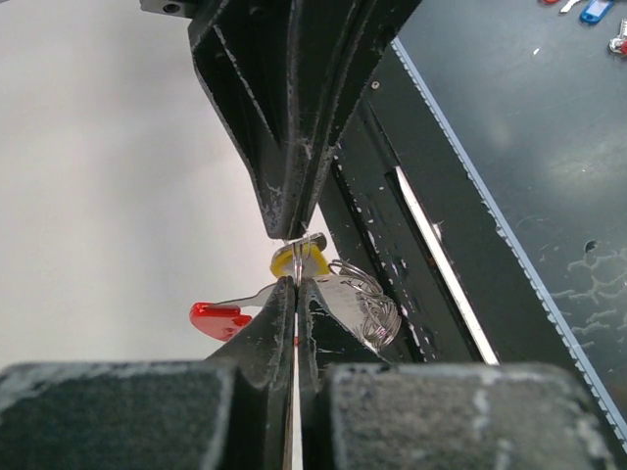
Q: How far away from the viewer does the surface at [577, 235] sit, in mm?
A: Looks like 400 mm.
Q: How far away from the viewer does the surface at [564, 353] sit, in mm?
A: Roughly 364 mm from the viewpoint.
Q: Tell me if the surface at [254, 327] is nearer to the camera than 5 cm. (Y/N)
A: N
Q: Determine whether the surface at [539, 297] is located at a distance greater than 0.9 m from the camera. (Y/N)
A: N
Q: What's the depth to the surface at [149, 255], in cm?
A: About 43.6 cm from the camera.
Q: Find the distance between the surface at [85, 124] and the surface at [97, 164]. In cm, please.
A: Best guess: 6.5 cm.
